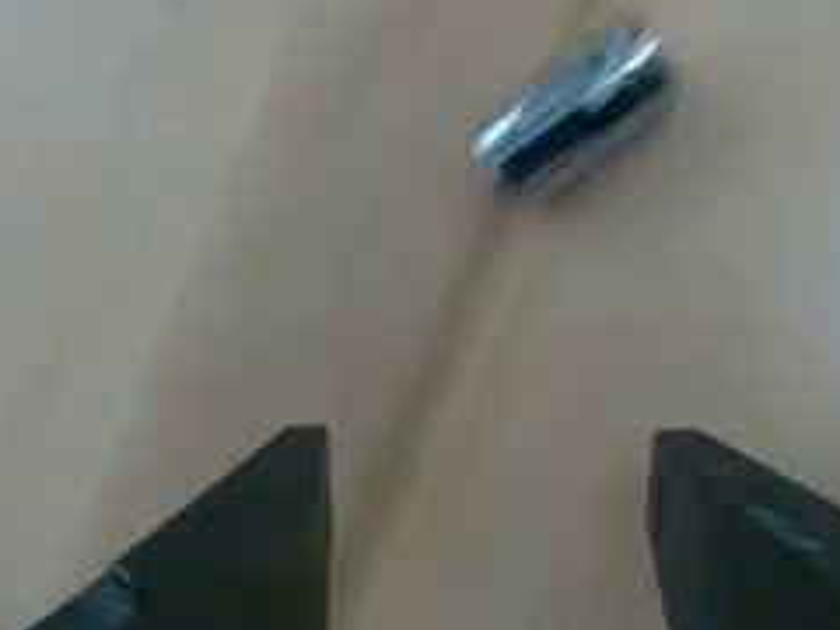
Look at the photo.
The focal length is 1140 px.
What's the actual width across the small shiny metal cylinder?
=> The real width of the small shiny metal cylinder is roughly 1.1 centimeters.
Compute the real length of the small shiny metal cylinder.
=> The object referred to as the small shiny metal cylinder is roughly 2.3 centimeters long.
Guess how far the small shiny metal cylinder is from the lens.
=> The small shiny metal cylinder sits 12.2 centimeters from the camera.
